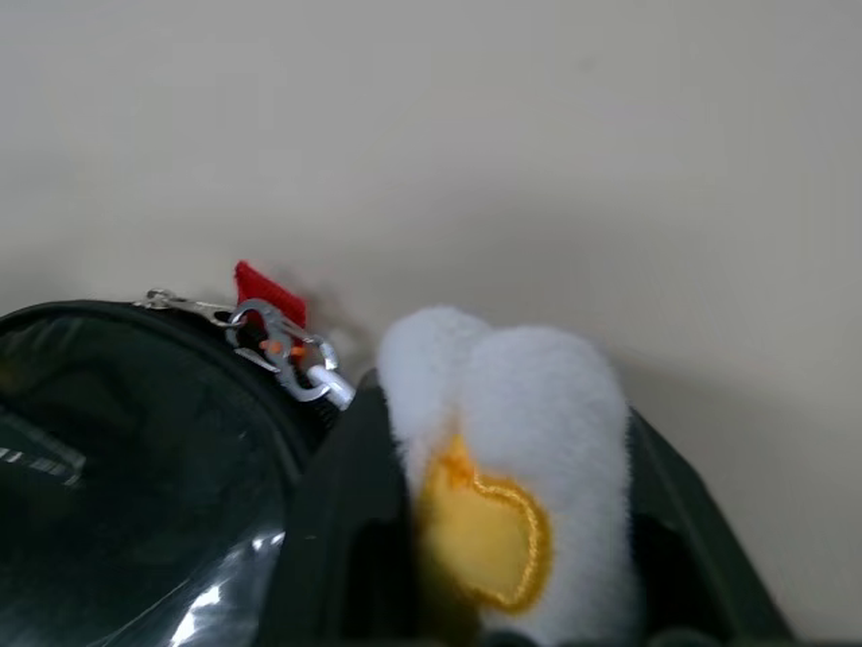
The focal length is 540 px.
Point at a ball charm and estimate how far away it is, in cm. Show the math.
Pixel: (505, 457)
Opposite edges: (406, 483), (629, 468)
Size in the image = sqrt((629 - 406)**2 + (483 - 468)**2) = 224 px
Physical size ~ 2.7 cm
Depth = focal length * physical size / size in the image = 540 * 2.7 / 224 = 6.5 cm
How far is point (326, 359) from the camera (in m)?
0.106
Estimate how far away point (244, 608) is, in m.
0.088
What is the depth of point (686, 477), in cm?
6.5
